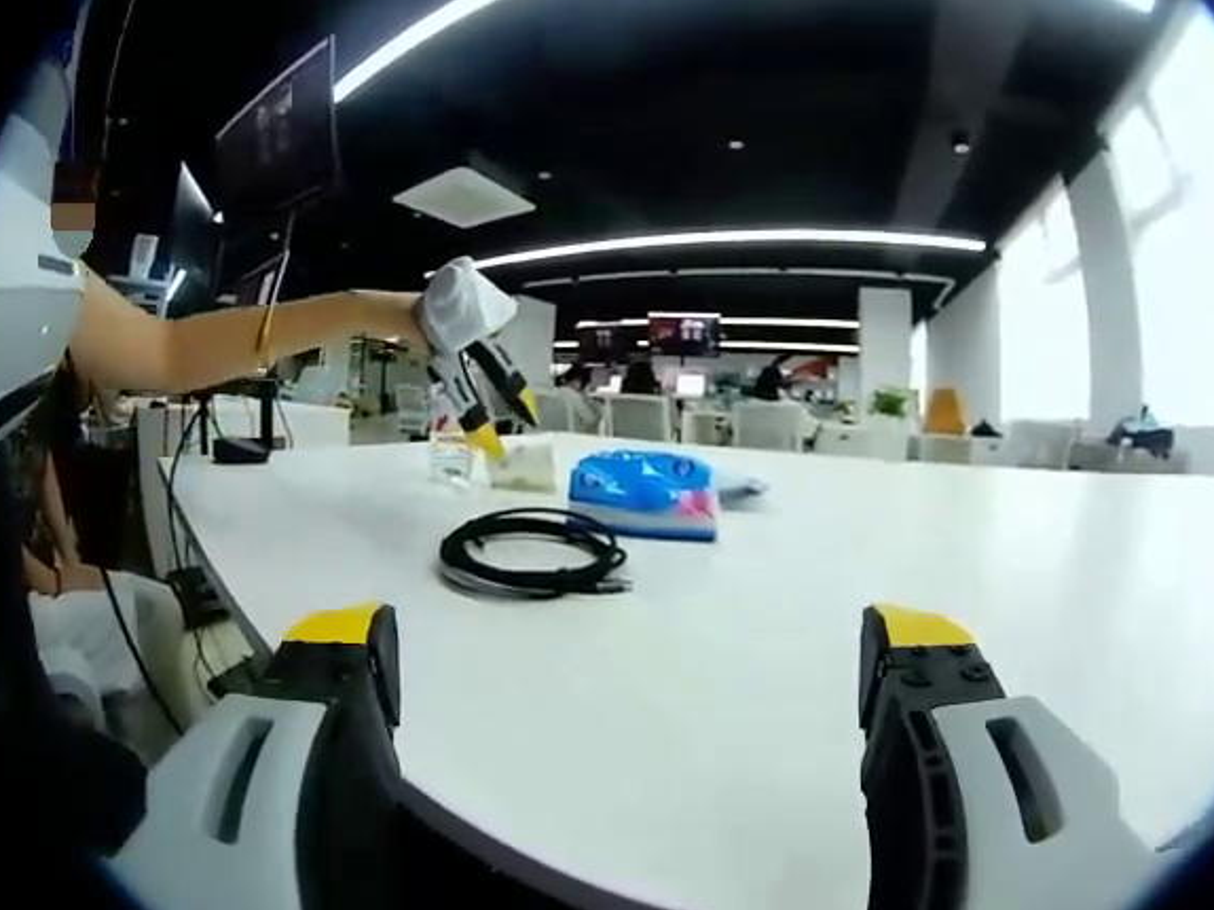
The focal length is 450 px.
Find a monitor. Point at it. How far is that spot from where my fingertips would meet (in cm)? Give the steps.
Where the fingertips would meet: pixel (651, 594), depth ≈ 12.8 cm
Monitor: pixel (679, 333), depth ≈ 446.9 cm
Ahead = object depth - fingertip depth = 446.9 - 12.8 = 434.1 cm
Right of the fingertips ≈ 65.7 cm
Down from the fingertips ≈ -83.8 cm
Distance = sqrt(ahead^2 + right^2 + down^2) = sqrt(434.1^2 + 65.7^2 + (-83.8)^2) = 447.0 cm
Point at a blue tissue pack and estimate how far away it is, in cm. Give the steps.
Location: (637, 492)
Opposite edges: (569, 489), (714, 498)
Apparent size = sqrt((714 - 569)^2 + (498 - 489)^2) = 145 px
True size ≈ 13.3 cm
Depth = focal length * true size / apparent size = 450 * 13.3 / 145 = 41.3 cm
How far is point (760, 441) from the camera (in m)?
2.890
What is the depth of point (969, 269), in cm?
354.9
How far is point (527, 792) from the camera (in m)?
0.097
